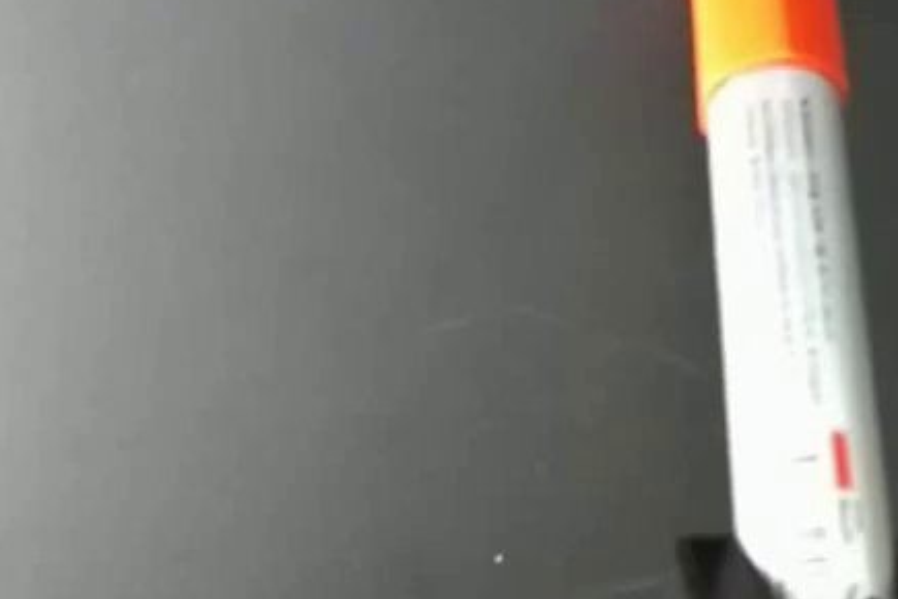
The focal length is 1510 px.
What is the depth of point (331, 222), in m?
0.232
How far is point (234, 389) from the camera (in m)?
0.237
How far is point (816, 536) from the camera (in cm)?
15.8
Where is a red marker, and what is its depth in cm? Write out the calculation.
Pixel: (795, 323)
Opposite edges: (720, 324), (863, 309)
Size in pixels = √((863 − 720)² + (324 − 309)²) = 144 px
Actual size ≈ 1.6 cm
Distance = focal length × actual size / size in pixels = 1510 × 1.6 / 144 = 16.8 cm
